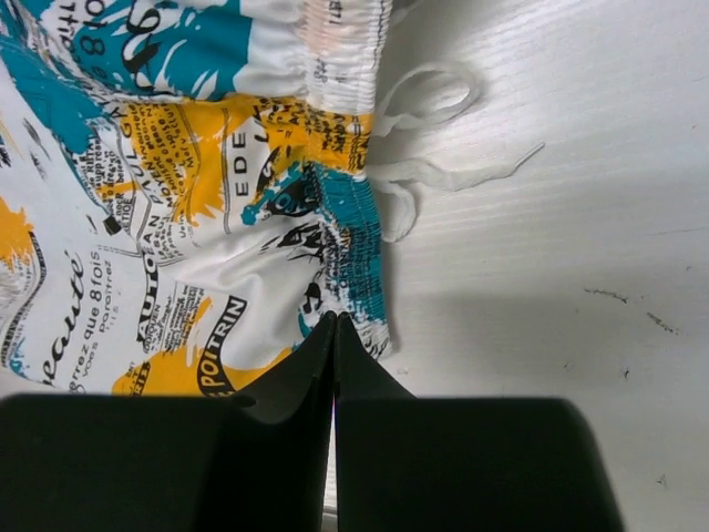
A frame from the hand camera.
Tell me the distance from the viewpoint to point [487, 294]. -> About 191 millimetres.
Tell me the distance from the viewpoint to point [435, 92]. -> About 169 millimetres.
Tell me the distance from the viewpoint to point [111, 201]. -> About 210 millimetres.
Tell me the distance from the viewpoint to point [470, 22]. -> About 156 millimetres.
